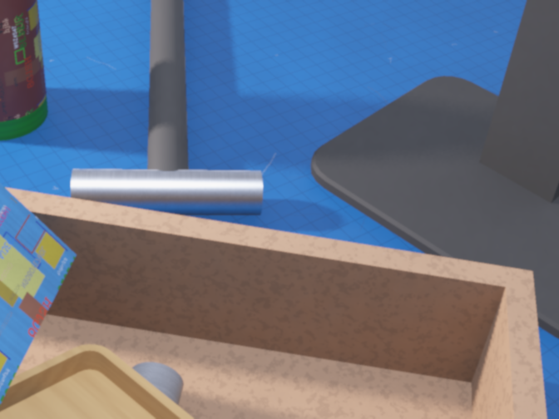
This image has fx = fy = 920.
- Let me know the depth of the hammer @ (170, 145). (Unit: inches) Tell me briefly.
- Roughly 22.3 inches from the viewpoint.
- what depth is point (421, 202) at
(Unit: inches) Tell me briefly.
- About 22.4 inches from the camera.
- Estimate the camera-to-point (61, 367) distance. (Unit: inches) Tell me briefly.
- That's 16.5 inches.
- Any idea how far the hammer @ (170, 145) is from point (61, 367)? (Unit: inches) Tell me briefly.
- Straight line: 7.4 inches.
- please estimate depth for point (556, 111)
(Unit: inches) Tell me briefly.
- I'd estimate 21.5 inches.
